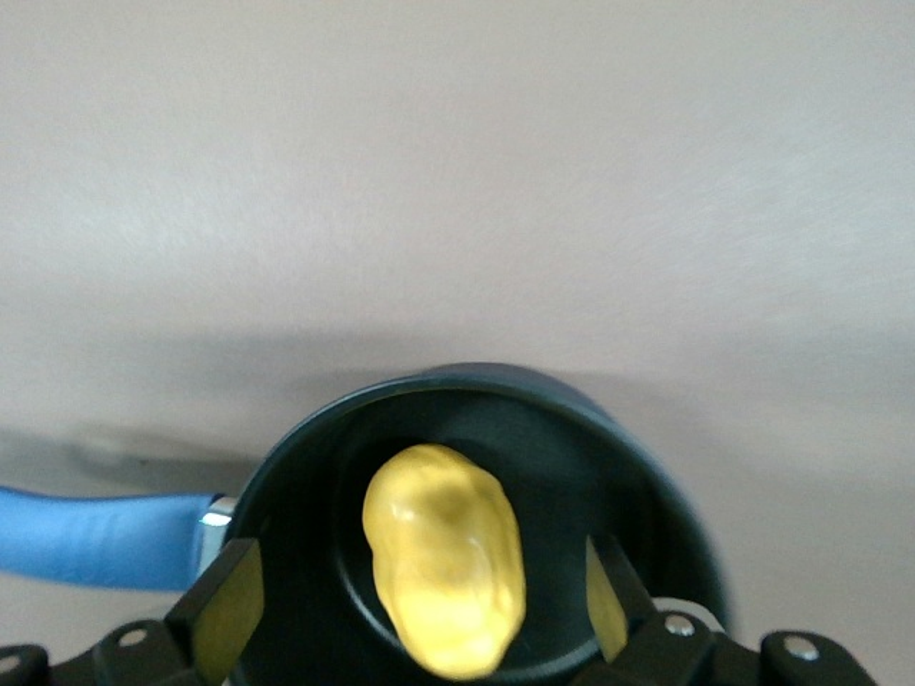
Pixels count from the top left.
Please estimate the fingertips' distance from the yellow potato. No need to be exact.
Answer: about 5 cm
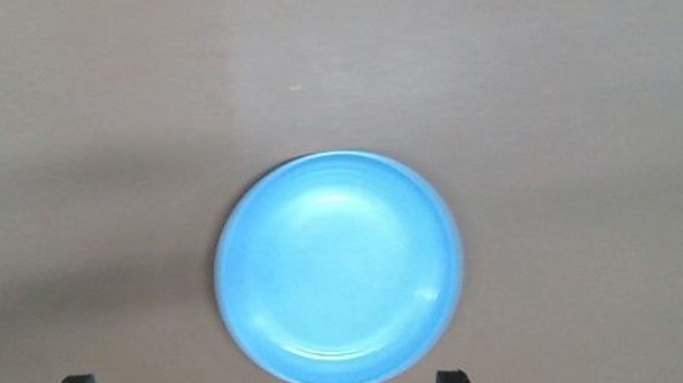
Please estimate the fingertips' distance from the plate at (340,269). No need to be exact.
Answer: about 32 cm
